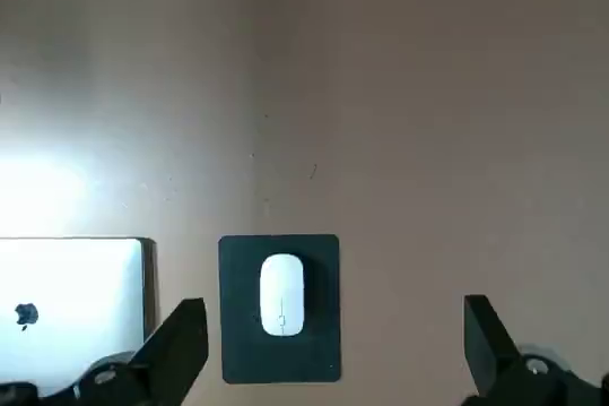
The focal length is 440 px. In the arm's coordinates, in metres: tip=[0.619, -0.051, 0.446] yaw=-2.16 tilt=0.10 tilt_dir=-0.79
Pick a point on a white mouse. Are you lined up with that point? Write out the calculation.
White mouse: pixel (283, 268)
Spot straight below the gripper: (352, 179)
Error right in the image ~ -0.091 m
Error up in the image ~ -0.112 m
Image right, in the arm's axes = (cos(yaw), sin(yaw)) = (cos(-2.16), sin(-2.16)) = (-0.556, -0.831)
Image up, in the arm's axes = (-sin(yaw), cos(yaw)) = (0.831, -0.556)
Move = error right * image right + error up * image up = -0.091 * (-0.556, -0.831) + (-0.112) * (0.831, -0.556) = (-0.042, 0.138) m
New position = tip + move = (0.619, -0.051) + (-0.042, 0.138) = (0.577, 0.087) m
Length of the move = sqrt((-0.042)**2 + 0.138**2) = 0.144 m
Lined up (within 0.02 m)? 0.144 >= 0.02, so no
